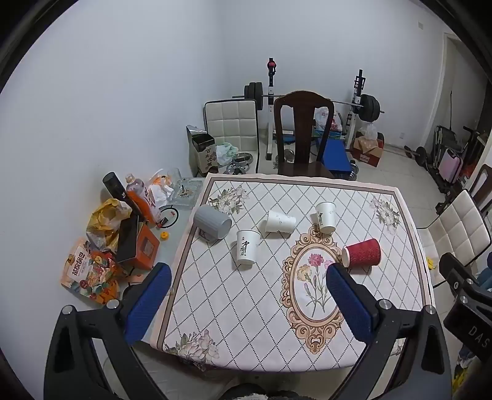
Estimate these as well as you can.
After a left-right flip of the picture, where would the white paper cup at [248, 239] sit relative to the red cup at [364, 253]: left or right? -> Right.
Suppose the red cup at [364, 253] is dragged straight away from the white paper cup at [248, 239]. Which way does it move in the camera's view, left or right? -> Right.
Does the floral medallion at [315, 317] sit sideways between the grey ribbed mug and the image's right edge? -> Yes.
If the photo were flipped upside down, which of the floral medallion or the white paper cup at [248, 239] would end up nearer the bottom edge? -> The white paper cup.
